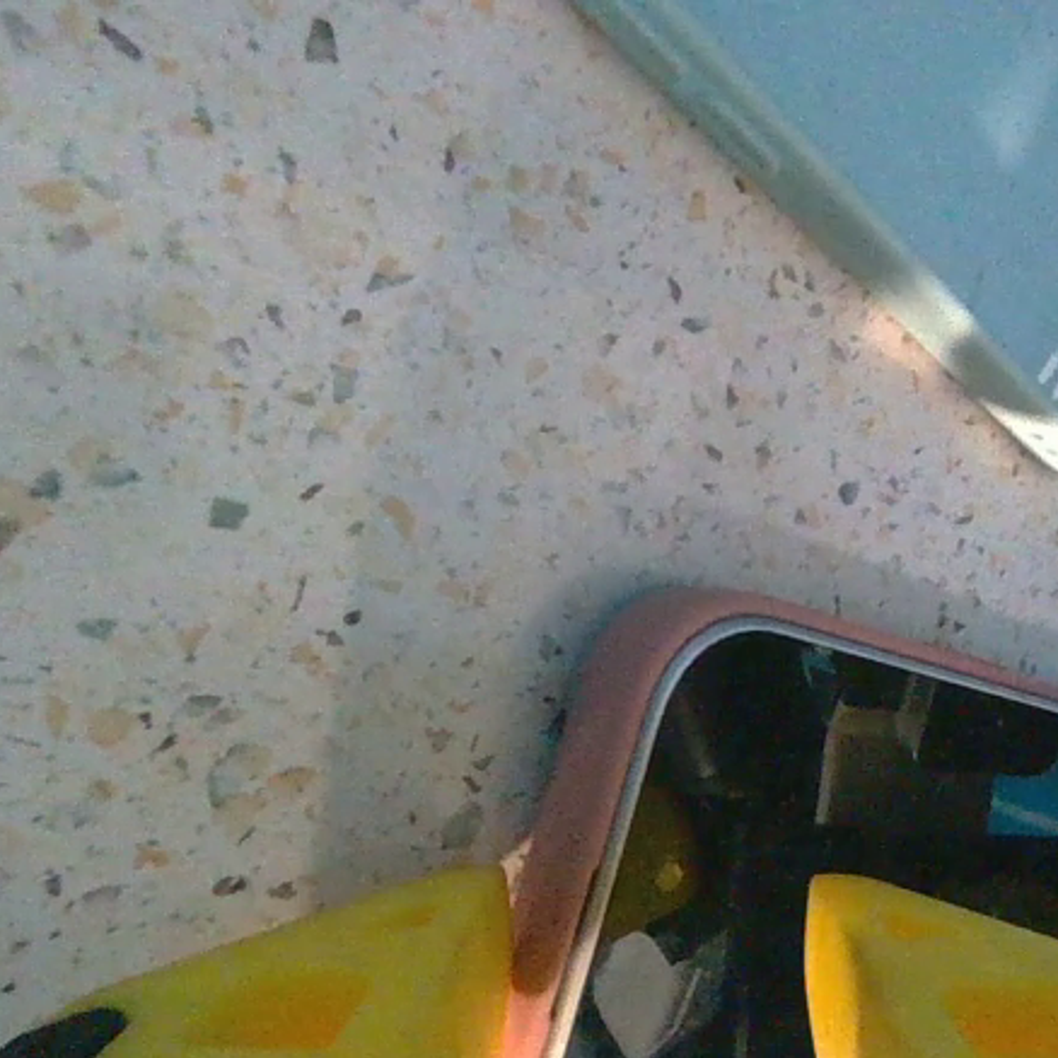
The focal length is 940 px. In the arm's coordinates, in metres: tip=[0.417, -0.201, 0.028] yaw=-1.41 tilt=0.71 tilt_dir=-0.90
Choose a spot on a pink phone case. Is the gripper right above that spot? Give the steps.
Pink phone case: pixel (600, 774)
Spot straight below the gripper: (657, 923)
Error right in the image ≈ -0.004 m
Error up in the image ≈ 0.015 m
Image right, in the arm's axes = (cos(yaw), sin(yaw)) = (cos(-1.41), sin(-1.41)) = (0.160, -0.987)
Image up, in the arm's axes = (-sin(yaw), cos(yaw)) = (0.987, 0.160)
Move = error right × image right + error up × image up = -0.004 × (0.160, -0.987) + 0.015 × (0.987, 0.160) = (0.014, 0.006) m
Target = tip + move = (0.417, -0.201) + (0.014, 0.006) = (0.431, -0.195) m
Distance to move = √(0.014² + 0.006²) = 0.015 m
Lined up (within 0.02 m)? 0.015 < 0.02, so yes
